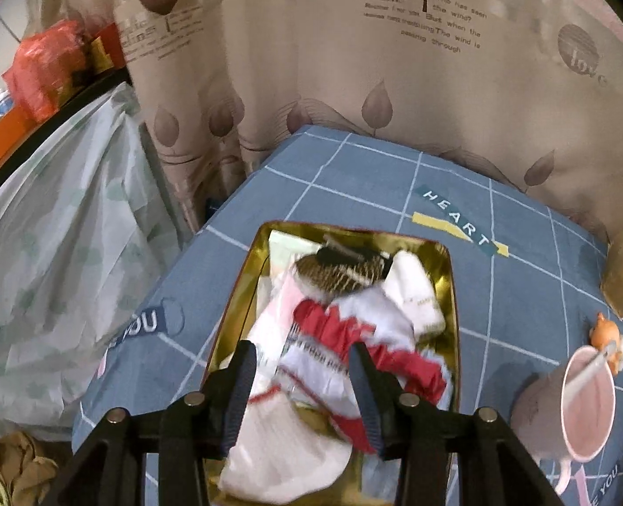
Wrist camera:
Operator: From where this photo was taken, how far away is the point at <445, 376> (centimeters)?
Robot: Approx. 16.1 centimeters.
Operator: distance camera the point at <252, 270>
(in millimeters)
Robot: Approx. 231 millimeters.
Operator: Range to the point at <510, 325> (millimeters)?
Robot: Approx. 222 millimeters.
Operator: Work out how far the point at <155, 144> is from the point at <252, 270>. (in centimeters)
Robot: Approx. 39.8 centimeters.
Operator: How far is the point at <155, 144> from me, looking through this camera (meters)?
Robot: Approx. 0.436 meters.
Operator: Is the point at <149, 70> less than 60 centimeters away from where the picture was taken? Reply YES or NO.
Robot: YES.
